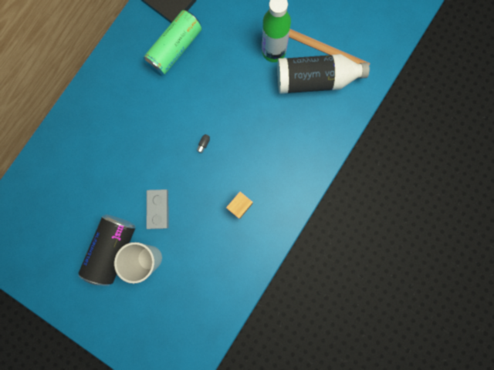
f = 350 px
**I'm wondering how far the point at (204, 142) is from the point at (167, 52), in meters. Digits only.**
0.195

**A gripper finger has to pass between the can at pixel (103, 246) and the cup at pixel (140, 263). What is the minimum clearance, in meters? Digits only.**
0.012

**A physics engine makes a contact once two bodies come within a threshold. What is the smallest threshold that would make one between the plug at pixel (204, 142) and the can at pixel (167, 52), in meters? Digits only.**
0.150

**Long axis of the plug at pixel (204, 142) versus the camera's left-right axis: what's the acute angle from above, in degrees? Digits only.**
65

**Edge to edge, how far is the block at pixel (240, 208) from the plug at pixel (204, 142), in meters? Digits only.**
0.115

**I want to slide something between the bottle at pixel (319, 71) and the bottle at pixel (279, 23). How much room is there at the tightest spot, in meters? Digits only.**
0.013

